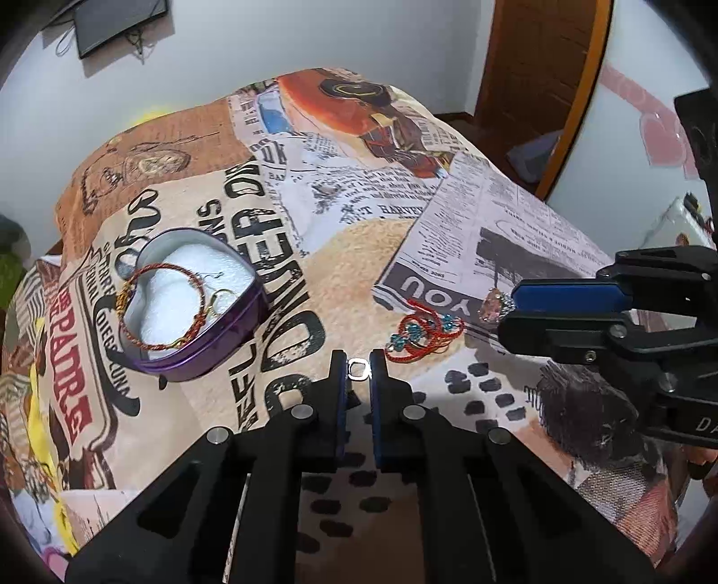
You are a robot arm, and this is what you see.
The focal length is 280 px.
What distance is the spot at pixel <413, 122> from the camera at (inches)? 17.4
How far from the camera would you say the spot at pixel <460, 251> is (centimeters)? 20.1
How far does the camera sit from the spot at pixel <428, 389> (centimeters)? 11.7
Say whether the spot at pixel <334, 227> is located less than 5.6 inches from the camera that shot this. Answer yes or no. No
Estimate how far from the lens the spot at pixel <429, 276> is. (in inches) 6.8
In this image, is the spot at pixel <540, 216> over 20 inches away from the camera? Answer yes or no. No
